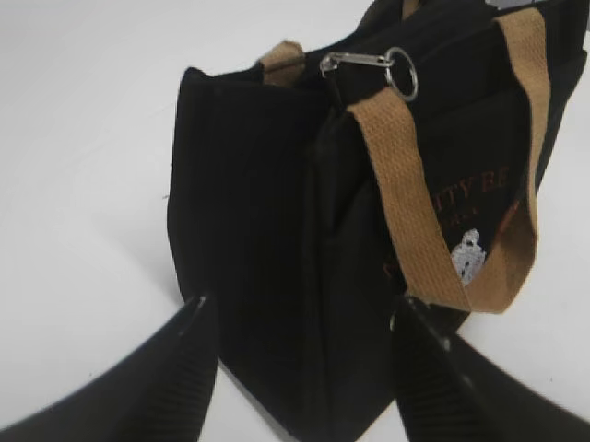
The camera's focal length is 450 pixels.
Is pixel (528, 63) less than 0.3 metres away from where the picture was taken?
Yes
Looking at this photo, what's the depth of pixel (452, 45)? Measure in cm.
16.5 centimetres
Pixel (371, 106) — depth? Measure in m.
0.143 metres
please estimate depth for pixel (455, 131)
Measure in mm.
174 millimetres
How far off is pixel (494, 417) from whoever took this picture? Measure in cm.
6.7 centimetres
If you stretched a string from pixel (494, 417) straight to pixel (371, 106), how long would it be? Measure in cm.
9.8 centimetres
